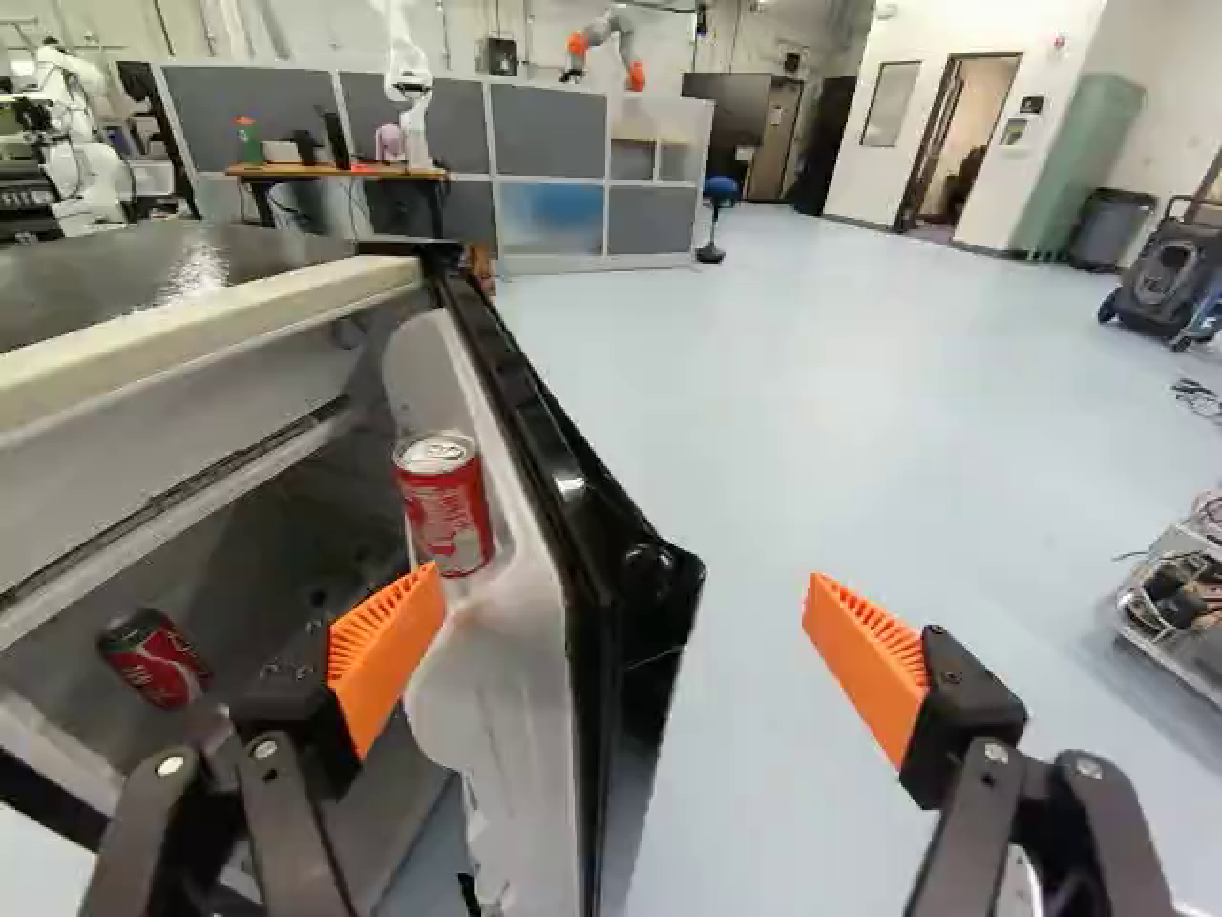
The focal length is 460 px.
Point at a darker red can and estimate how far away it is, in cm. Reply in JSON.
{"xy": [157, 660], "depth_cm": 44.0}
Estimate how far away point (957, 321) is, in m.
3.308
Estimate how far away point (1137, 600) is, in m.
1.060
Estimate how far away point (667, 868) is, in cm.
71.6
